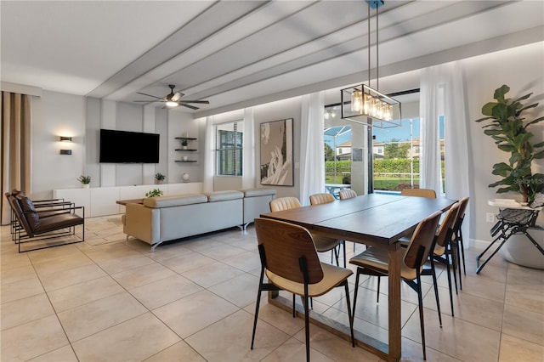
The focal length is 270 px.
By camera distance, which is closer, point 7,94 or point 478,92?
point 478,92

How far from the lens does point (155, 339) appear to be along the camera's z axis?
1836mm

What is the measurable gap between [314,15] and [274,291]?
2.87m

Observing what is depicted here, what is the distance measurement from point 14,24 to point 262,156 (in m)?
4.60

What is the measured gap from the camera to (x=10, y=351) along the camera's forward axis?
1704 millimetres

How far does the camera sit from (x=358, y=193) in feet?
17.8

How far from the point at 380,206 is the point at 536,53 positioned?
9.45 feet

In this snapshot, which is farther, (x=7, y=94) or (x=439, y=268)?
(x=7, y=94)

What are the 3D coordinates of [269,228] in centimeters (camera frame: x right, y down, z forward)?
(-2, 28, 156)

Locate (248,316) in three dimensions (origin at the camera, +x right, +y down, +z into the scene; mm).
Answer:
(-186, 1079, 2121)

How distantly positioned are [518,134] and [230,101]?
569cm

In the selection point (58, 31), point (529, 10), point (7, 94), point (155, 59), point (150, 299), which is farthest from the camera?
point (7, 94)

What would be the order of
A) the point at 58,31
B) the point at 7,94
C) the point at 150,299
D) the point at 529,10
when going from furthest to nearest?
the point at 7,94 → the point at 58,31 → the point at 529,10 → the point at 150,299

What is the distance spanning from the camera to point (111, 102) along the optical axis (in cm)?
680

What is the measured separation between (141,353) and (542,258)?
407cm

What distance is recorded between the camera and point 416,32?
325cm

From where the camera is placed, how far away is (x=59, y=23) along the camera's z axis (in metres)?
3.20

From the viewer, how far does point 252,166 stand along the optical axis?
22.2 ft

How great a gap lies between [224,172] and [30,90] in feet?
15.2

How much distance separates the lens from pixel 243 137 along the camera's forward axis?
22.5ft

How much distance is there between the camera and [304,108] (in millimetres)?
5535

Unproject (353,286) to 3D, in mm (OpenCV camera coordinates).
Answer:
(812, 1059, 2666)
